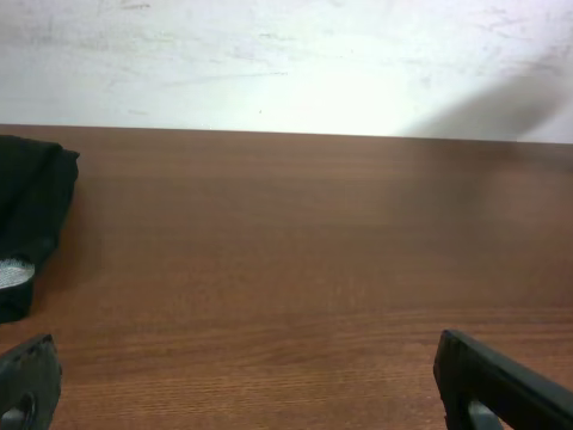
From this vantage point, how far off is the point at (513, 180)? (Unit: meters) 0.603 m
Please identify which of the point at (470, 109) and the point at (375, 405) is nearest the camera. The point at (375, 405)
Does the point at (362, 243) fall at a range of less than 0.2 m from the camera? No
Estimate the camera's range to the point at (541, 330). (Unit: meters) 0.354 m
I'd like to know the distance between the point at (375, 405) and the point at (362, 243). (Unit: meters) 0.182 m
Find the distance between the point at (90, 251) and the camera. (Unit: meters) 0.342 m
